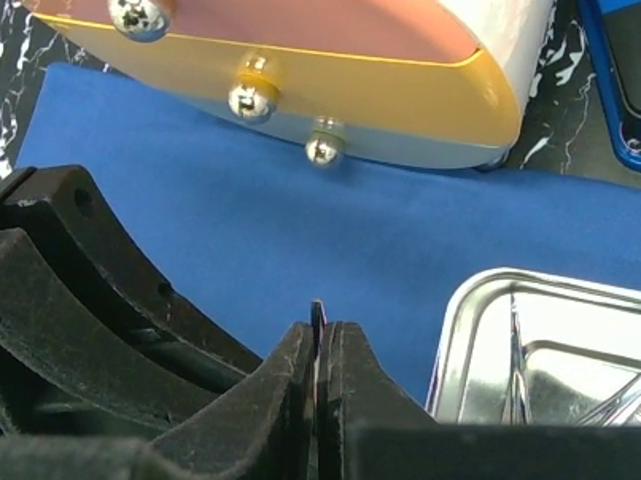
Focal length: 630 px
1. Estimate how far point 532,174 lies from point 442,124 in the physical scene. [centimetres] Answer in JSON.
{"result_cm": 10.8}
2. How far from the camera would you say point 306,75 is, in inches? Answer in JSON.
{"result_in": 10.2}
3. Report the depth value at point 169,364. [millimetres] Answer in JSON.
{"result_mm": 162}
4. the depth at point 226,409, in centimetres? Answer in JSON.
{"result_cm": 8.9}
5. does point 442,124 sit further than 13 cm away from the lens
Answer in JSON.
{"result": true}
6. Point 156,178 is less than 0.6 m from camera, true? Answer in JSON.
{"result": true}
